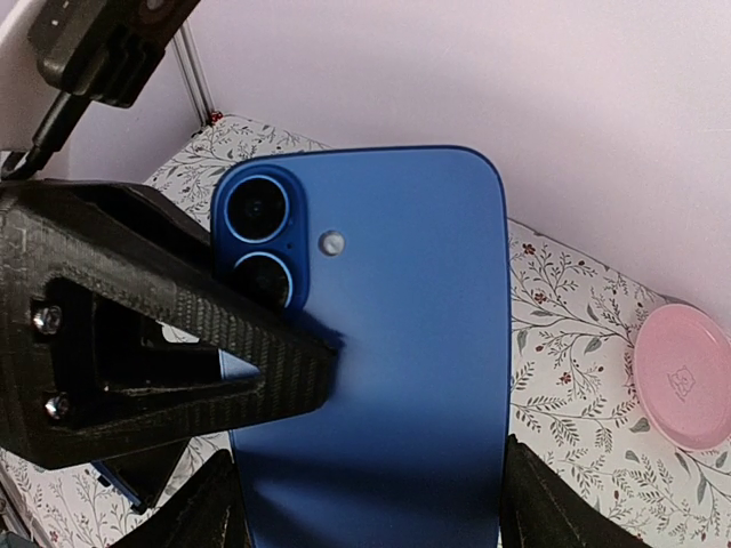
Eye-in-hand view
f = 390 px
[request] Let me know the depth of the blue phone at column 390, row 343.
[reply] 3.4 inches
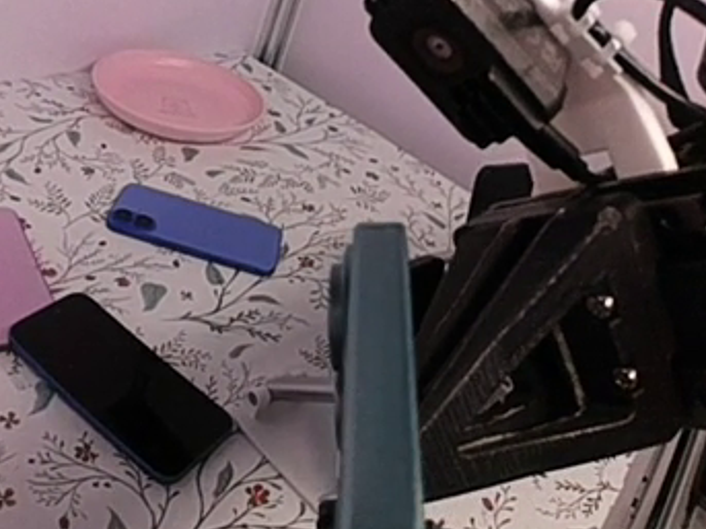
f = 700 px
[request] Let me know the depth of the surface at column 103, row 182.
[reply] 23.5 inches
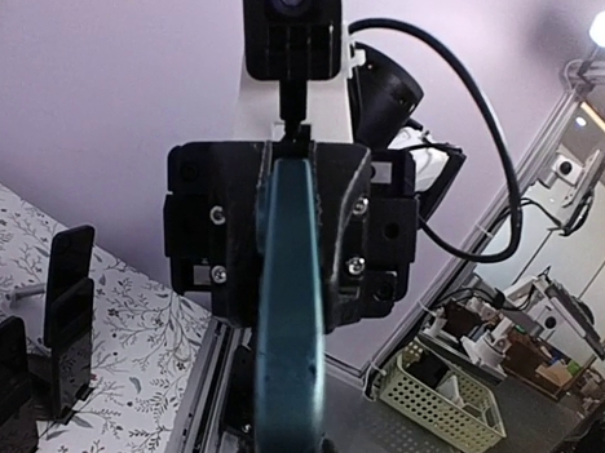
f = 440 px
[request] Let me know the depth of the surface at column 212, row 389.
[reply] 23.2 inches
